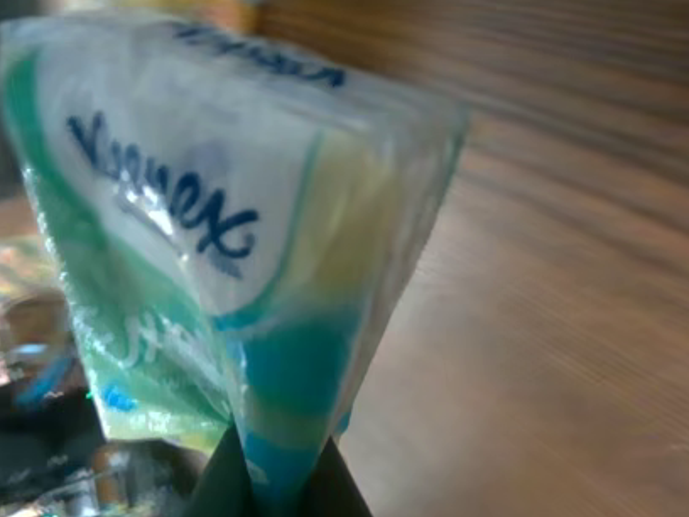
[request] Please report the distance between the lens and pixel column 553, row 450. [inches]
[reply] About 6.3 in.
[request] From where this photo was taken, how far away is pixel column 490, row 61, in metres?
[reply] About 0.146 m.
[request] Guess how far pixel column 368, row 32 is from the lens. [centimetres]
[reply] About 17.5 cm.
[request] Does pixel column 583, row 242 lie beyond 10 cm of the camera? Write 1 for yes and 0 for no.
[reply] 1
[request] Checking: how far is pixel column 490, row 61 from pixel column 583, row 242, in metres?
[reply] About 0.051 m.
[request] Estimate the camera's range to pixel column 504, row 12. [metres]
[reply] About 0.140 m.
